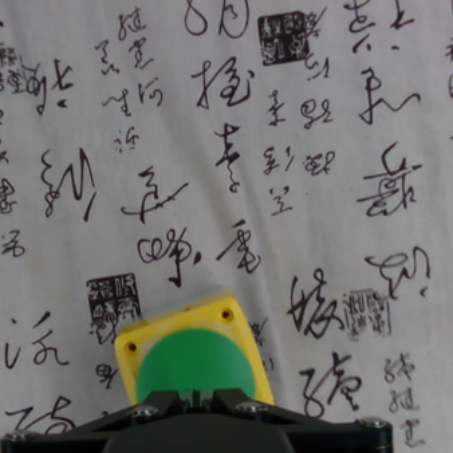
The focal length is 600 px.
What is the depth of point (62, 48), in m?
0.376
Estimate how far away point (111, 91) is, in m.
0.379
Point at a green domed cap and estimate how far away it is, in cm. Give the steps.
Position in the image: (193, 362)
Edge pixels: (141, 366), (248, 362)
Span in pixels = sqrt((248 - 141)**2 + (366 - 362)**2) = 107 px
True span ~ 5.3 cm
Depth = focal length * true span / span in pixels = 600 * 5.3 / 107 = 29.7 cm
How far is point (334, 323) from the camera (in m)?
0.386
